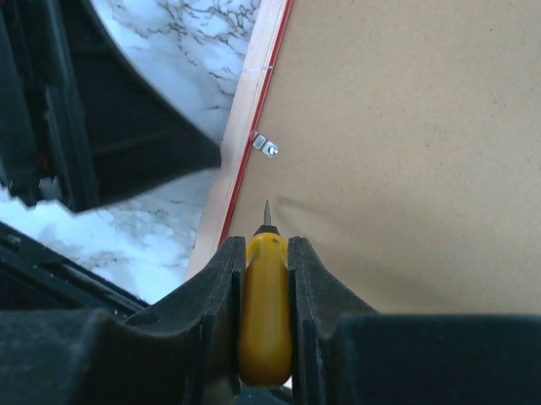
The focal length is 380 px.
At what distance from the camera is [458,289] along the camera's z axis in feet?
0.70

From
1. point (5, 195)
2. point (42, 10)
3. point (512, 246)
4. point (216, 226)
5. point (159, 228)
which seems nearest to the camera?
point (42, 10)

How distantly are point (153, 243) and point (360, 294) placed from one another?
14.3cm

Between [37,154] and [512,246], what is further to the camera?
[512,246]

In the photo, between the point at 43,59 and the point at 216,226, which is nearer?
the point at 43,59

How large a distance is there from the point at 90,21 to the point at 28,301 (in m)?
0.24

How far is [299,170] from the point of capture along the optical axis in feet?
0.76

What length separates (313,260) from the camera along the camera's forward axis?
0.11 m

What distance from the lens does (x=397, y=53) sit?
0.21 metres

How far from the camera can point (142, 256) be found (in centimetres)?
27.1

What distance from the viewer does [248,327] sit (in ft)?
0.34

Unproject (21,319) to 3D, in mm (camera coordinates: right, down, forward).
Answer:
(-23, 11, 35)

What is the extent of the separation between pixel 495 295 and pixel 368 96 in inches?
5.23

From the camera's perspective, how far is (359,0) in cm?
21.8

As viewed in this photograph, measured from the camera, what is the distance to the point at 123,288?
278 mm

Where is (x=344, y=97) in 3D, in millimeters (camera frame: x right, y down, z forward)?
(43, -61, 222)

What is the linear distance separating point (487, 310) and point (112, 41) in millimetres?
229

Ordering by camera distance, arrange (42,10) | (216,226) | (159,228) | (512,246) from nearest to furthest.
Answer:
(42,10) < (512,246) < (216,226) < (159,228)

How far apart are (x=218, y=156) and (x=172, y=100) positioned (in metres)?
0.07

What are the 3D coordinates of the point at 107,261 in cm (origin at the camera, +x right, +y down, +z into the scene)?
(-11.7, 4.2, 27.9)

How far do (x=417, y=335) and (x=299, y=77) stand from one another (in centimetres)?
21.5

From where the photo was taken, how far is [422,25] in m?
0.21

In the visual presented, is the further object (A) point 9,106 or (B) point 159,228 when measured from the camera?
(B) point 159,228
